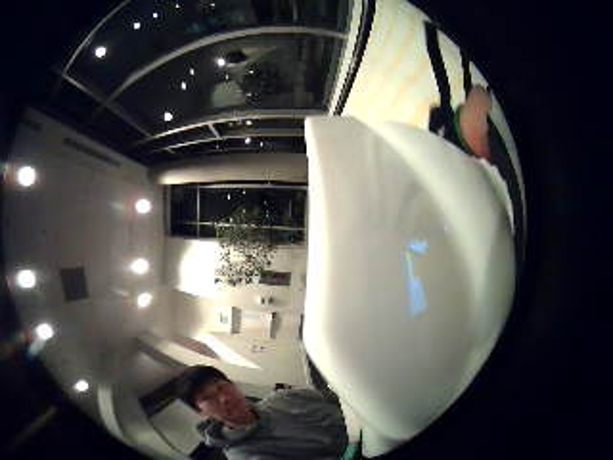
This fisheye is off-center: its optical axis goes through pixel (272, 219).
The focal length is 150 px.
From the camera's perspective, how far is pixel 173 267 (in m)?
3.305

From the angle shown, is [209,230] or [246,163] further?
[209,230]

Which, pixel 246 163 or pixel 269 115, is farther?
pixel 246 163

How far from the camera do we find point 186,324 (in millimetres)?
3309

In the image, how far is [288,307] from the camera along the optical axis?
3088 millimetres

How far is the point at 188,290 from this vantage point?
3.230 m

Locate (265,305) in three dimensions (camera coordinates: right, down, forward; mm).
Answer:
(-151, 1954, 3060)

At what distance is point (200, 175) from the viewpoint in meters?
2.710

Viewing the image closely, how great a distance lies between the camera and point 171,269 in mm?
3306

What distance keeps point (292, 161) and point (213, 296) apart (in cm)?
345.7

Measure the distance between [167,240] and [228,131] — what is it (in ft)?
10.213

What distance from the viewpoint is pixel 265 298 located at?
307.1 cm

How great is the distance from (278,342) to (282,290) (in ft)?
4.769

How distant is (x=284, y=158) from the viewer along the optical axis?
2.543 metres

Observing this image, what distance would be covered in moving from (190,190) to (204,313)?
336.3cm

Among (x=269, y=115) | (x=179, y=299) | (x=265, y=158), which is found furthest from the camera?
(x=179, y=299)

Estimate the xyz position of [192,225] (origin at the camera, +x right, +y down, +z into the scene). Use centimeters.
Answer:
(-214.1, 14.6, 369.7)

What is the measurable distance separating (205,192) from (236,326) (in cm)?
360.9

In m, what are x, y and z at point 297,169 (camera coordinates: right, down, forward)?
(0.465, -0.905, 2.567)

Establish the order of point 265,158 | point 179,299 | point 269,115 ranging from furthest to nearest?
point 179,299 > point 265,158 > point 269,115

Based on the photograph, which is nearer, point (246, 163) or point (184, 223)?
point (246, 163)

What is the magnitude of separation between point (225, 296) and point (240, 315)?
63.0 centimetres

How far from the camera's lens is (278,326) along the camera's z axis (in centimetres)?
306.9
